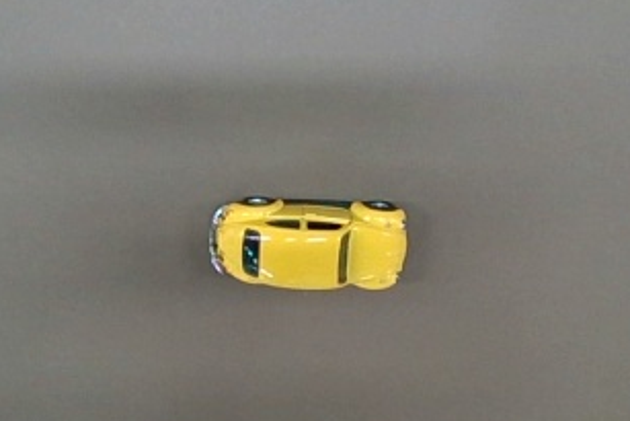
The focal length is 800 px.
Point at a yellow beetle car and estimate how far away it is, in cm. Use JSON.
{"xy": [265, 243], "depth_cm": 42.0}
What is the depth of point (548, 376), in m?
0.482
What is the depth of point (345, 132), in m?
0.442
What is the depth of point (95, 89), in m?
0.432
